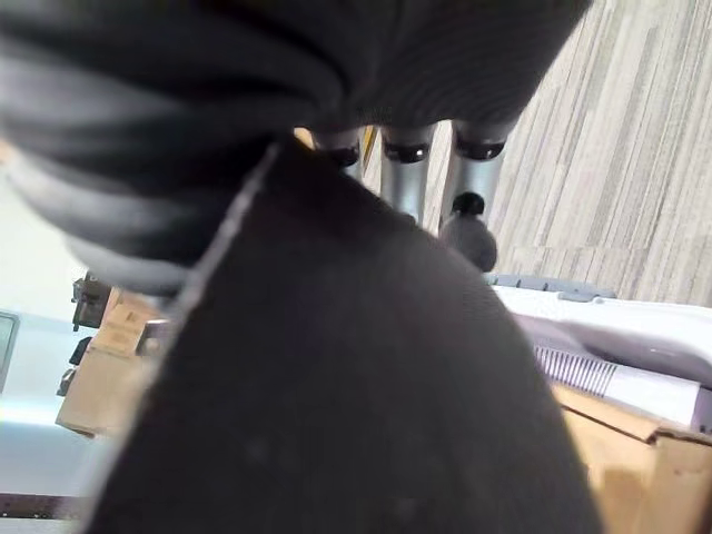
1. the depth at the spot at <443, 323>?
0.075m
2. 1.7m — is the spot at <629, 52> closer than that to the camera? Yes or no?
yes
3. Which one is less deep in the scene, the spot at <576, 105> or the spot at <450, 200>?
the spot at <450, 200>
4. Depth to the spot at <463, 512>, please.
0.061m
